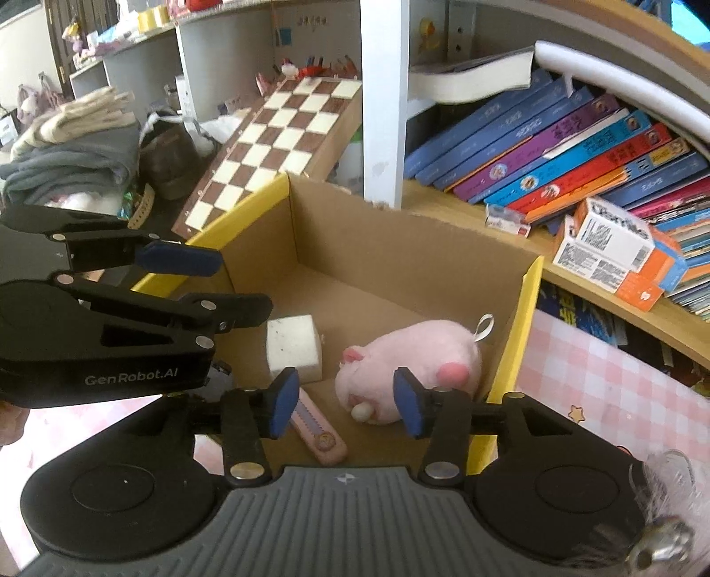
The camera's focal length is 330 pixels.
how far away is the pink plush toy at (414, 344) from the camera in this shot 0.221 metres
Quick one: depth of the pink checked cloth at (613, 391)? 0.248 metres
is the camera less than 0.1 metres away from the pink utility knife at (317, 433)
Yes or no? no
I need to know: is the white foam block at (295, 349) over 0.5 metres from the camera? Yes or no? no
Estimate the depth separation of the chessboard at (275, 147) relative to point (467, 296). 0.084 metres
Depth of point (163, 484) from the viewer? 0.047 metres
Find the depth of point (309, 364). 0.256 metres
